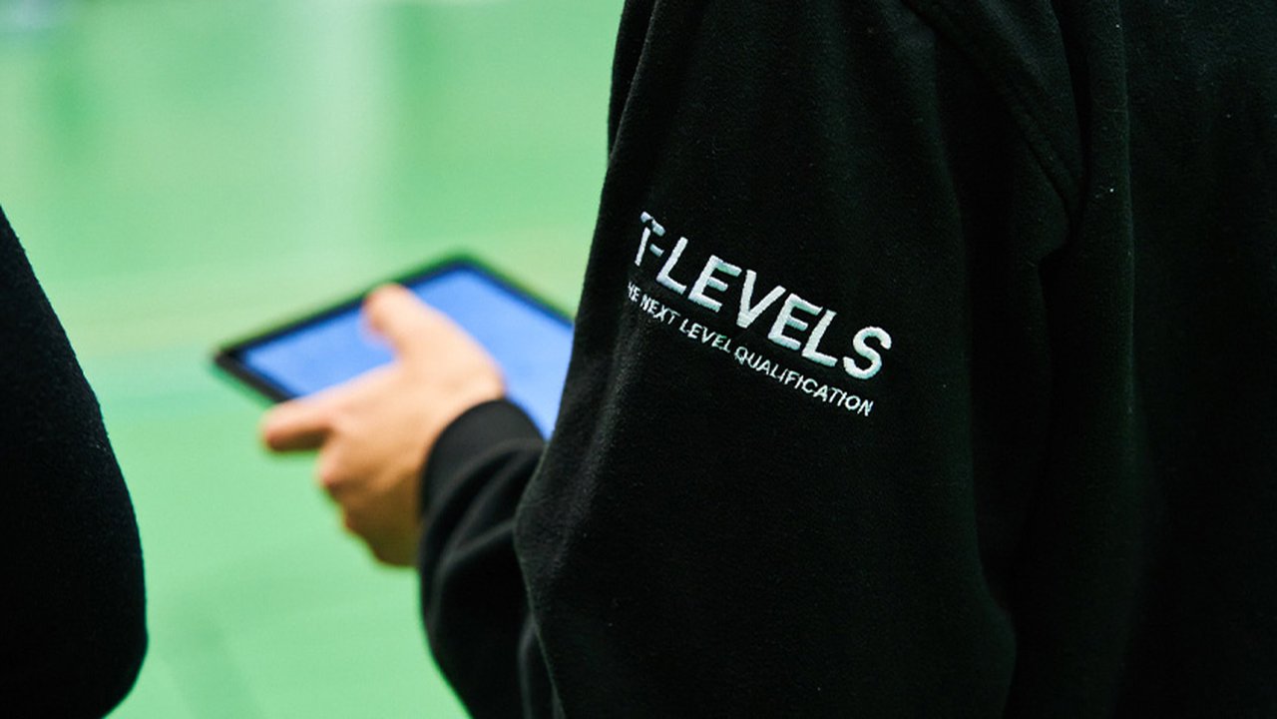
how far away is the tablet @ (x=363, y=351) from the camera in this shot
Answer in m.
1.039 m.
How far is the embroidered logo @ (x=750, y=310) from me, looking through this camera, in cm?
67.8 cm.
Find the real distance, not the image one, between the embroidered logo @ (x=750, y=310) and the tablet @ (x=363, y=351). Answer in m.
0.401 m.
